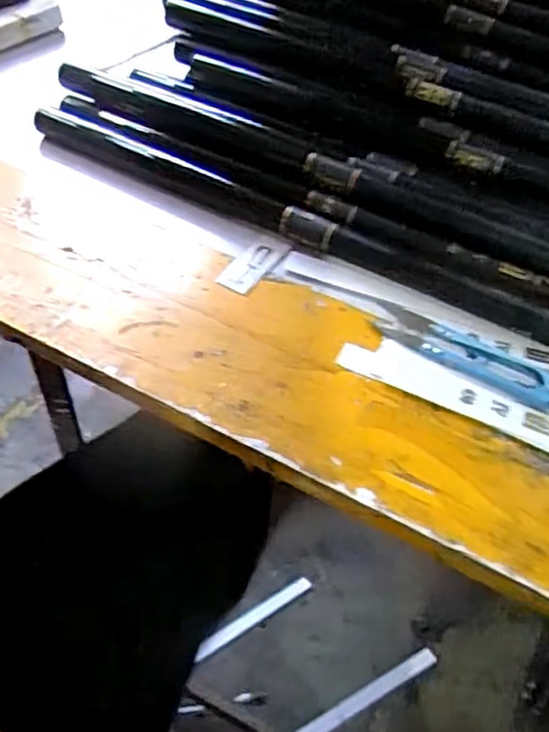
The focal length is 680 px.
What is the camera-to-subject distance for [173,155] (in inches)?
16.79

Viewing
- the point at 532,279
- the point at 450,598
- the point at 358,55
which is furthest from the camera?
the point at 450,598

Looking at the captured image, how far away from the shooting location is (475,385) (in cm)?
32.6

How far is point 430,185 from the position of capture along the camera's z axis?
1.357 ft

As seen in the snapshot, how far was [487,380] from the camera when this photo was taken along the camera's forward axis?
0.328m

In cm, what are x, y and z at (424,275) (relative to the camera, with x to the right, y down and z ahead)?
(8.3, -4.9, 37.4)

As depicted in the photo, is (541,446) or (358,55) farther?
(358,55)

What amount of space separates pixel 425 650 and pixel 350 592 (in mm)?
130

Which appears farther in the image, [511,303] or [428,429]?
[511,303]

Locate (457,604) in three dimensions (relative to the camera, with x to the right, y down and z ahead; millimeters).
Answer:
(264, 345, 964)

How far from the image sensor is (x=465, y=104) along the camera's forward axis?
0.432 metres

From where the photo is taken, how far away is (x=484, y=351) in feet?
1.120

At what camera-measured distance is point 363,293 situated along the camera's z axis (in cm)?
37.2

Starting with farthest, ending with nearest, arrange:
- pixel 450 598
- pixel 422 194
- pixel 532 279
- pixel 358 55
1. pixel 450 598
2. pixel 358 55
3. pixel 422 194
4. pixel 532 279

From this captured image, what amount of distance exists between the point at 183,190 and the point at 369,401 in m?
0.193

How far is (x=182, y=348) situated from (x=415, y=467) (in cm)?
12.9

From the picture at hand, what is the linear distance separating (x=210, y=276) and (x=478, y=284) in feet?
0.482

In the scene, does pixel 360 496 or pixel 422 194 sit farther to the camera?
pixel 422 194

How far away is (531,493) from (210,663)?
30.01 inches

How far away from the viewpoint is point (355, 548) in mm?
1017

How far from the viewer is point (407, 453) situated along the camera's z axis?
302 millimetres

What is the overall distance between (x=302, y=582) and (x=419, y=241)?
0.737 m

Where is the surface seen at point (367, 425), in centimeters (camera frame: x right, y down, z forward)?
(4.3, 2.8, 31.3)
